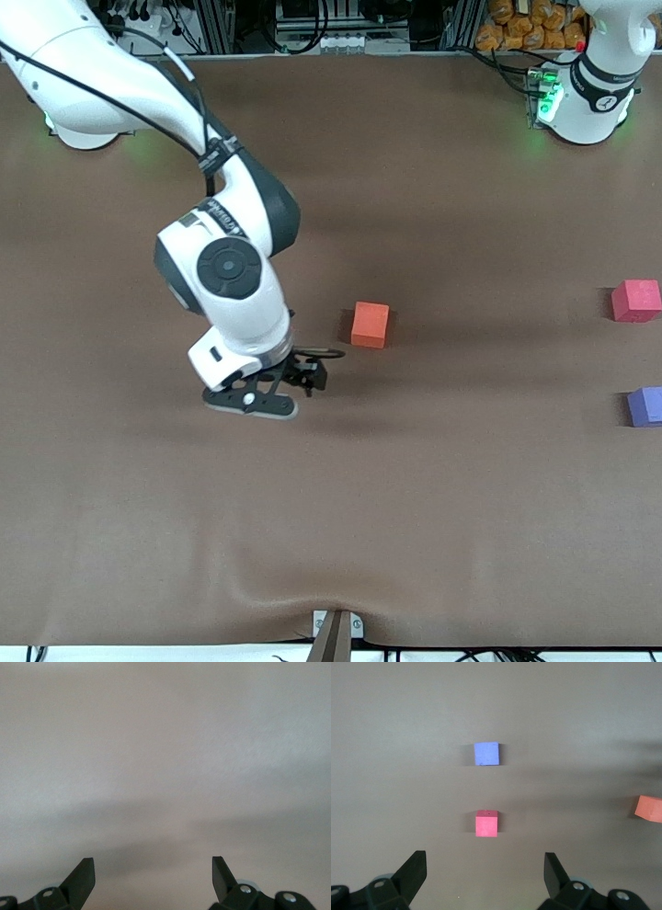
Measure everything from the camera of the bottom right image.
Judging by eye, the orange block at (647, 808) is 22.6 inches from the camera.
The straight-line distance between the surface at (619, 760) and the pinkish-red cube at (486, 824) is 17.0 inches.
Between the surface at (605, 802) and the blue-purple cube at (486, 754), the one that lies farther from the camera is the surface at (605, 802).
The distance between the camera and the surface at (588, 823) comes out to 24.5 inches.
